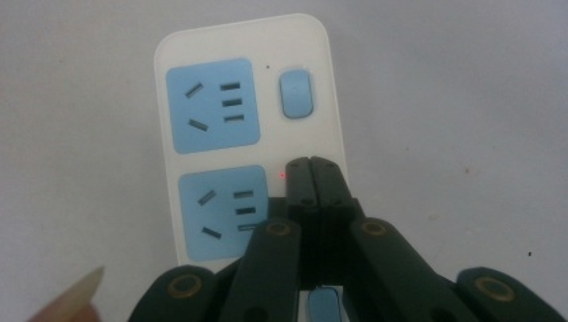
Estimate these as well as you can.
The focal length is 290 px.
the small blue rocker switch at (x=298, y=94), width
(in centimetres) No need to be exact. 1 cm
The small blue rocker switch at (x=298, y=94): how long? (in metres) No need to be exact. 0.02 m
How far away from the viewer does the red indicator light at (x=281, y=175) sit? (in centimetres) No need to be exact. 11 cm
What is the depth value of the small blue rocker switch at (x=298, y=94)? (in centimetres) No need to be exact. 11 cm
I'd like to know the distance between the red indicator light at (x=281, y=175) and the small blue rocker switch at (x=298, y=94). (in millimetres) 31 mm
